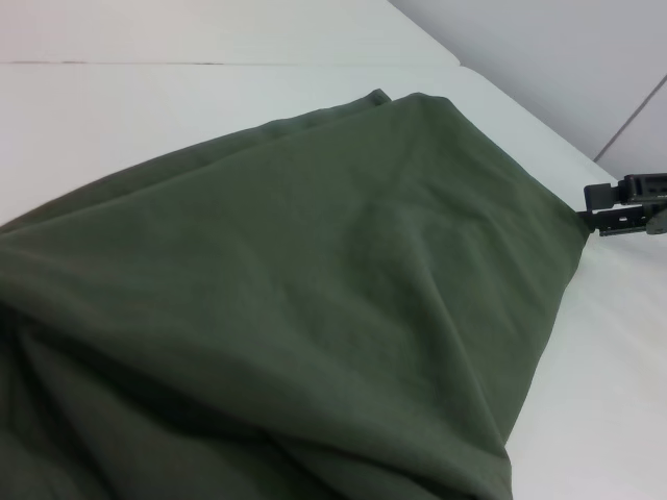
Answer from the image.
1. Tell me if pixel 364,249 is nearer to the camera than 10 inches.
No.
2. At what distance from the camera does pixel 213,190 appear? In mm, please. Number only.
341
